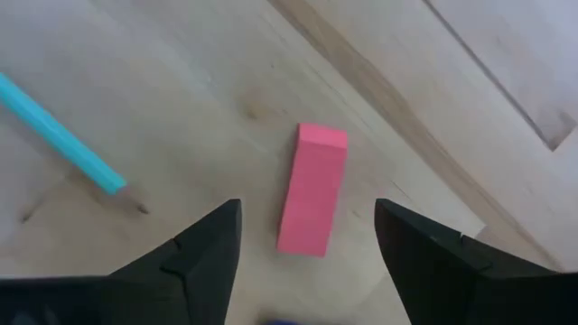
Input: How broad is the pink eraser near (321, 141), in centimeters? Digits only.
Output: 2
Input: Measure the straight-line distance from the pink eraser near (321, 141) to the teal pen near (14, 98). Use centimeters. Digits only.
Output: 11
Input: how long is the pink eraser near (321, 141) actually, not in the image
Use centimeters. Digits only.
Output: 5
